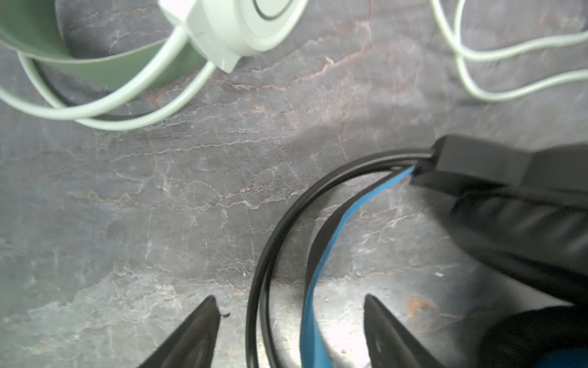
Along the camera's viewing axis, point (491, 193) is 4.1 in out.
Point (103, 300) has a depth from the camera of 5.4 in.
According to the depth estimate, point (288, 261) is 5.6 in from the camera.
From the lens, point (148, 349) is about 5.3 in away.
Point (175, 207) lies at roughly 5.7 in from the camera.
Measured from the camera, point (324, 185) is 5.7 in away.
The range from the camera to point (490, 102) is 6.1 in.
